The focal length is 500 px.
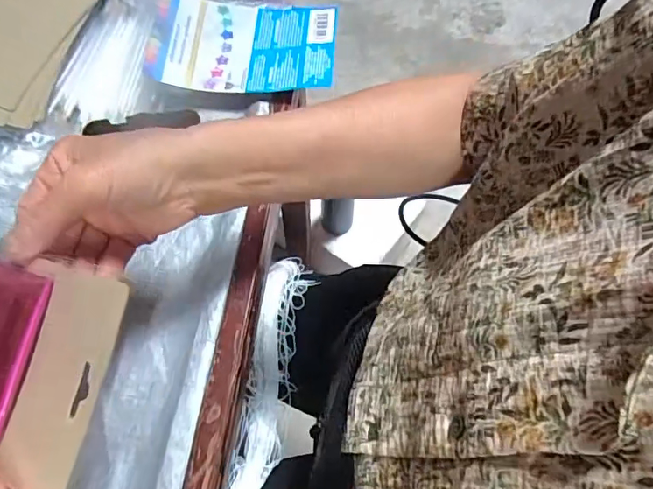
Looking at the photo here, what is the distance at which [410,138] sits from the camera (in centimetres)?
37.1

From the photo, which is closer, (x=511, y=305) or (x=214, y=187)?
(x=511, y=305)

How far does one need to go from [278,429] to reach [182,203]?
0.38 m

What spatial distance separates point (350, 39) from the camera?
152.9cm

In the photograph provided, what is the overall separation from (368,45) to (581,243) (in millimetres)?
1428

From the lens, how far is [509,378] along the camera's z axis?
0.781 feet

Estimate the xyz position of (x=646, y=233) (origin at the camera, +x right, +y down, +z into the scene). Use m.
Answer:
(0.133, -0.005, 0.213)

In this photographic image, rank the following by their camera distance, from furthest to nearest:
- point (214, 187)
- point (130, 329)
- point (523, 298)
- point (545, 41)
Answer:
point (545, 41) > point (130, 329) > point (214, 187) > point (523, 298)

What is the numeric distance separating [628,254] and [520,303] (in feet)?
0.17

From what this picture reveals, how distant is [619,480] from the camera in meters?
0.18

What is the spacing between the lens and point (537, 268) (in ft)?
0.83

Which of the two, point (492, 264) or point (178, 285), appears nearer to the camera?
point (492, 264)

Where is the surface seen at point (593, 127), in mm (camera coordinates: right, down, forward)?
(147, -65, 281)

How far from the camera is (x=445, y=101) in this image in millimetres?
373

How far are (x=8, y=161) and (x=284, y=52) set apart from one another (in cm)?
28.1

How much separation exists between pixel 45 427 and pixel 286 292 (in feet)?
1.15

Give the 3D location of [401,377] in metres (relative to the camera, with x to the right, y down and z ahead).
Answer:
(0.050, 0.089, 0.335)

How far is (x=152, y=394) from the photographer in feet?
1.24

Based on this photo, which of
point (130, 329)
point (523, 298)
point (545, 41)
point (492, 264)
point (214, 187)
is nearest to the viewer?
point (523, 298)

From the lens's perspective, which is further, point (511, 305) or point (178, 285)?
point (178, 285)

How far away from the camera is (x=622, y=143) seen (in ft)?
0.76

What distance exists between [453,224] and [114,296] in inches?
10.02

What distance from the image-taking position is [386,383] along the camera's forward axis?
1.145 ft
